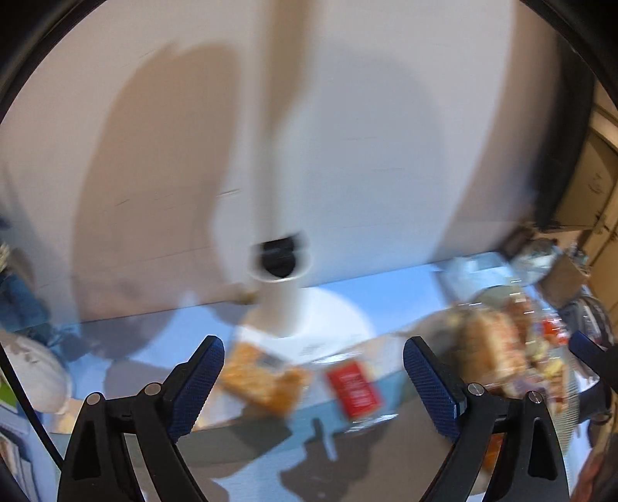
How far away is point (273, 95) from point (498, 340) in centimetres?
29.2

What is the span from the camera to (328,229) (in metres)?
0.26

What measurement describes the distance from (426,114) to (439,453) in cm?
36.5

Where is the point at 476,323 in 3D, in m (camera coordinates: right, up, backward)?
(0.169, -0.057, -0.195)

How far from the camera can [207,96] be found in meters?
0.12

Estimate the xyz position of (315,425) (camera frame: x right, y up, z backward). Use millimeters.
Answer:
(4, -155, -197)

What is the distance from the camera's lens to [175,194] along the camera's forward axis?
173mm

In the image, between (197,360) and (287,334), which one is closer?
(197,360)

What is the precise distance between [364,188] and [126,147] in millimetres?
226

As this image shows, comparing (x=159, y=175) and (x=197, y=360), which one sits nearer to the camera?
(x=197, y=360)

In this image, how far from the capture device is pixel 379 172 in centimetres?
22.2

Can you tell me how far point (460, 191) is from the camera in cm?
27.7

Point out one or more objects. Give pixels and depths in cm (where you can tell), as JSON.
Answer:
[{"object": "blue table", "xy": [398, 286], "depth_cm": 34.5}, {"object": "flat light-blue box", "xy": [309, 411], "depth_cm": 20.2}, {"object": "orange snack packet", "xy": [263, 380], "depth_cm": 19.3}, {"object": "large clear bowl", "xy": [567, 412]}, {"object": "red packet", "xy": [353, 390], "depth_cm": 20.6}]

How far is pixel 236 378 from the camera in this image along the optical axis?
7.55 inches

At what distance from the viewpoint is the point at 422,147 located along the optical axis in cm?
21.0

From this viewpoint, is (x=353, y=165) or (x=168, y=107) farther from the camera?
(x=353, y=165)

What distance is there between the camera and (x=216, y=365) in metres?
0.10

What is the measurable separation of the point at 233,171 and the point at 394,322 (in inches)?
10.36
